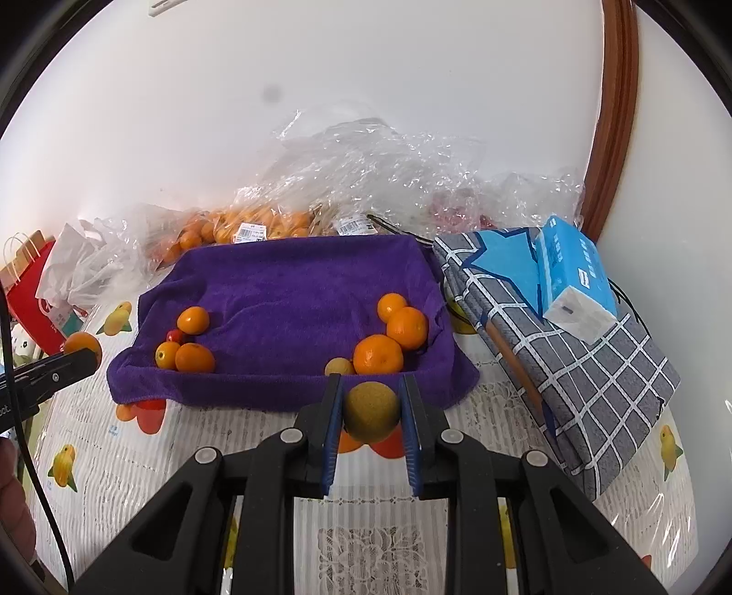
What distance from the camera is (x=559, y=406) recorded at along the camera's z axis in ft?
0.613

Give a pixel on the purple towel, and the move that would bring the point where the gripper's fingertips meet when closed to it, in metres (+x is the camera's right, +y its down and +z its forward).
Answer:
(293, 284), offset (-0.098, -0.070, 0.212)

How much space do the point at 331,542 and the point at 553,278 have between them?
33.2 centimetres

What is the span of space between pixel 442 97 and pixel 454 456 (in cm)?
47.9

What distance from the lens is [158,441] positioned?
0.196 metres

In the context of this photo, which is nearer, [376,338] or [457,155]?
[376,338]

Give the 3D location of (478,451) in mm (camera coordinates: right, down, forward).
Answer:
(31, 40, 70)

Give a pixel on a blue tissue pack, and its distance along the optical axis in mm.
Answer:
(577,279), 234 mm

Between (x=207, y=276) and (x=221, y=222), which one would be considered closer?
(x=207, y=276)

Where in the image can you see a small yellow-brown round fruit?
(371,412)

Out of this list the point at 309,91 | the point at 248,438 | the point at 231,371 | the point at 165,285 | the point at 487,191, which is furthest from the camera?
the point at 487,191

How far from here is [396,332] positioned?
0.821ft

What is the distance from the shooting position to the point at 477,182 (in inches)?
16.05

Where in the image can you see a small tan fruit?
(340, 367)

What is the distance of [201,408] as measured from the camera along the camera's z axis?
0.226m

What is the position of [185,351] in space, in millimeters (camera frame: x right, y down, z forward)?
(-176, 38, 224)

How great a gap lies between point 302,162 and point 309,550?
492 millimetres

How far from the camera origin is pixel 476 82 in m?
0.318

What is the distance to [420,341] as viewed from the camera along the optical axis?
0.254m

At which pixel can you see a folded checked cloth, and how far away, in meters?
[572, 357], 0.239 meters

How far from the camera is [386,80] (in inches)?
12.82

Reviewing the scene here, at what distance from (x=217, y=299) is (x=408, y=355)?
9.62 inches
